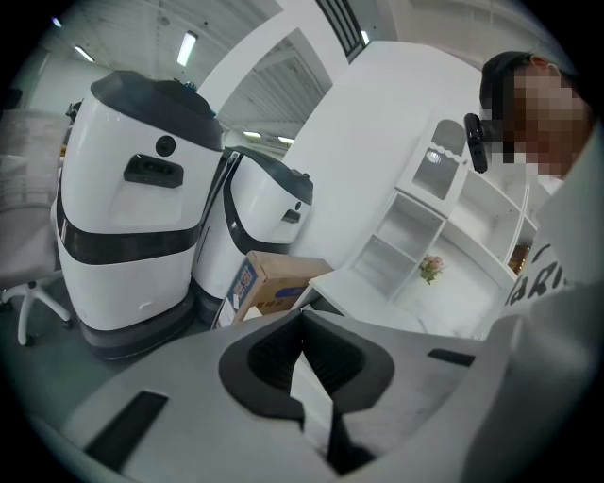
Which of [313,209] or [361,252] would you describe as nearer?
[361,252]

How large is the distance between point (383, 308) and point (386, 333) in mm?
609

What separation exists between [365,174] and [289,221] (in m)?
0.671

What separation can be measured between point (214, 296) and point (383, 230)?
1.139 metres

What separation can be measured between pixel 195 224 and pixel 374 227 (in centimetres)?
80.6

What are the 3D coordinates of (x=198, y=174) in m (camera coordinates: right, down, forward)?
(-0.334, -0.219, 0.385)

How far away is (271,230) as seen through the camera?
2.438 ft

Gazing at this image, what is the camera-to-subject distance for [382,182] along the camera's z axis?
0.877 metres

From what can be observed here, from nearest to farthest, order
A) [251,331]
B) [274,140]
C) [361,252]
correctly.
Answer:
[251,331] → [361,252] → [274,140]

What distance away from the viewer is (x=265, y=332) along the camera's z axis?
76 mm

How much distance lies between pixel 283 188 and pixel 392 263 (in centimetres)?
78.9

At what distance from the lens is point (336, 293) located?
1.445 feet

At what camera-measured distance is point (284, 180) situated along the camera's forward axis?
660mm

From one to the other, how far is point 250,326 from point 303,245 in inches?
43.12

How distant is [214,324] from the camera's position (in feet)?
2.260

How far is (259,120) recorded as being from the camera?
355.2cm

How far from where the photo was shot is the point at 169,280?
46.2cm

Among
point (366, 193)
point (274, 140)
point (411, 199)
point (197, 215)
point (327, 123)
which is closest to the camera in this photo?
point (197, 215)

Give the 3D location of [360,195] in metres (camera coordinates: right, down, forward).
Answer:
(0.434, -0.332, 0.958)

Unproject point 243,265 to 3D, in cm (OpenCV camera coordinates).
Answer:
(-23.3, 9.7, 55.2)

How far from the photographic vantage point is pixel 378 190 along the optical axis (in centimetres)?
89.0

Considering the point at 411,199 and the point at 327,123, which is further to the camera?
the point at 327,123

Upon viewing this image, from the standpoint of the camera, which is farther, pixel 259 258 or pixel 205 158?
pixel 259 258
